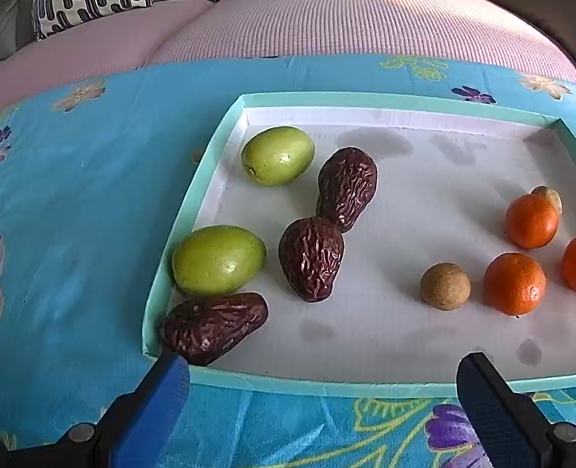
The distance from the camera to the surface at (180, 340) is 6 inches.
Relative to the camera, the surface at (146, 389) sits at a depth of 3 inches.
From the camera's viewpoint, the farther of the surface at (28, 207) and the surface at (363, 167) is the surface at (28, 207).
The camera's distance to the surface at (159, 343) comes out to 7 inches.
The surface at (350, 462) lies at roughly 6 inches from the camera.
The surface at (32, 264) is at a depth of 10 inches.
